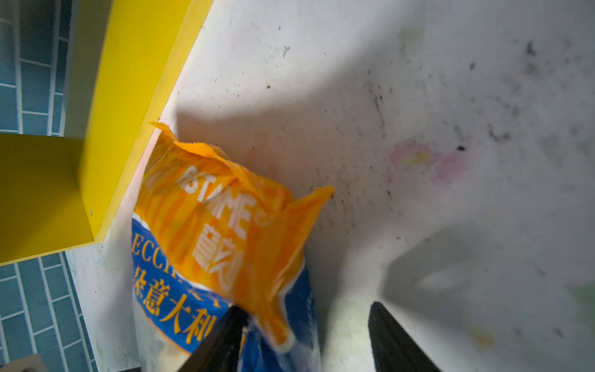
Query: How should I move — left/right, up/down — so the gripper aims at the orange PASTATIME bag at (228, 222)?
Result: 3.4cm left, 3.0cm up
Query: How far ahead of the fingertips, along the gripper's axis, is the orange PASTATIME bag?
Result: Around 2.3cm
